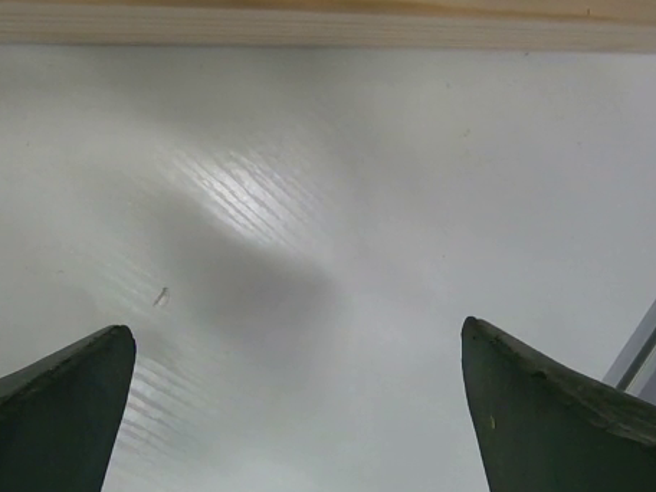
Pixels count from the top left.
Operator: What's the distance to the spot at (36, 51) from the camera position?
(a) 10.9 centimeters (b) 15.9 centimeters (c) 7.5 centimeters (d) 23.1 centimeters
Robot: (b) 15.9 centimeters
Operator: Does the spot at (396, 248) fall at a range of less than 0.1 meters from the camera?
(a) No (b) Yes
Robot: (a) No
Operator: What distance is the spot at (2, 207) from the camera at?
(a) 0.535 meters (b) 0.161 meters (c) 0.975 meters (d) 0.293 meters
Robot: (b) 0.161 meters
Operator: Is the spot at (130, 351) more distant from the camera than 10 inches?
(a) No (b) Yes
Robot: (a) No
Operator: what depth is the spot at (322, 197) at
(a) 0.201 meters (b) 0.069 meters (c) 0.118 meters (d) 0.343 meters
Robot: (a) 0.201 meters
